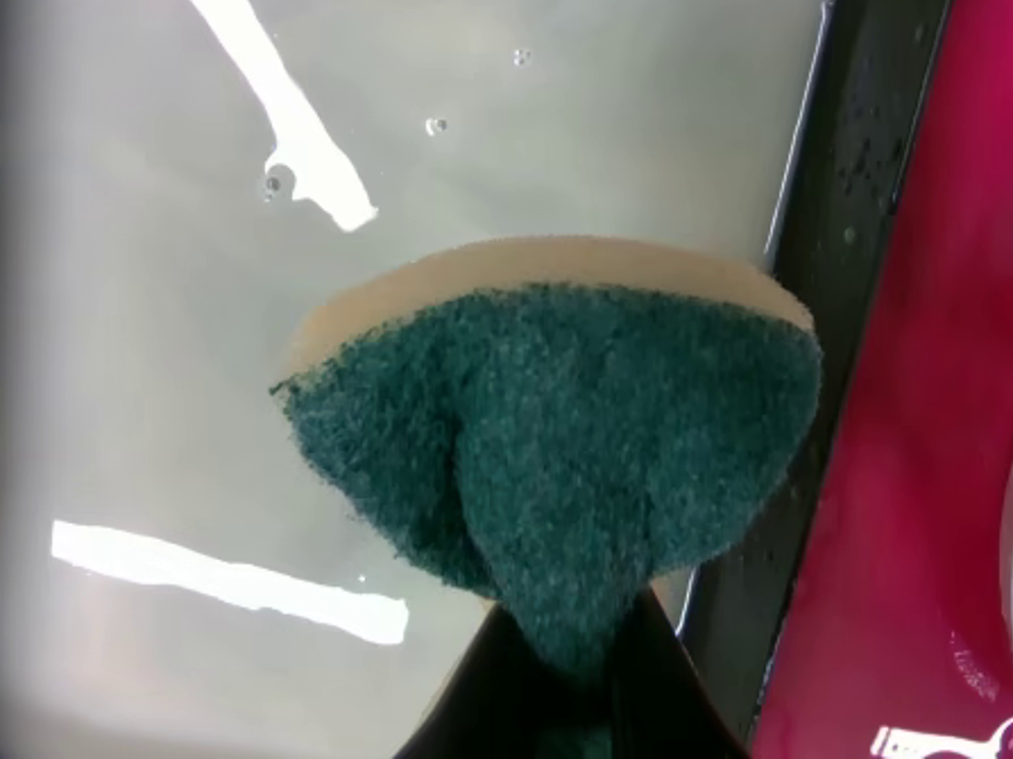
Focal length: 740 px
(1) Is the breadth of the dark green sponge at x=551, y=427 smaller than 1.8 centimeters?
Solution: No
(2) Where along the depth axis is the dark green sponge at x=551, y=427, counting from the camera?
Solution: Around 7.5 centimeters.
